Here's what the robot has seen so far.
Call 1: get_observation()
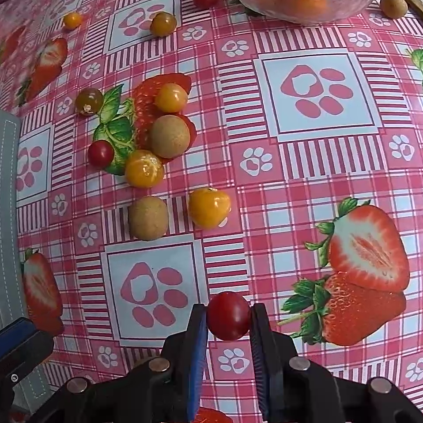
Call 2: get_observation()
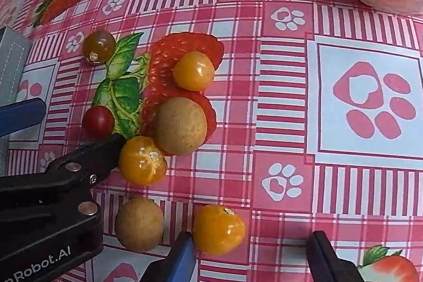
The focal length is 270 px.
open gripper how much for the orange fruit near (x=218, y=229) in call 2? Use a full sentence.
A grasp on the orange fruit near (x=218, y=229) in call 2 requires a jaw opening of about 2.4 centimeters.
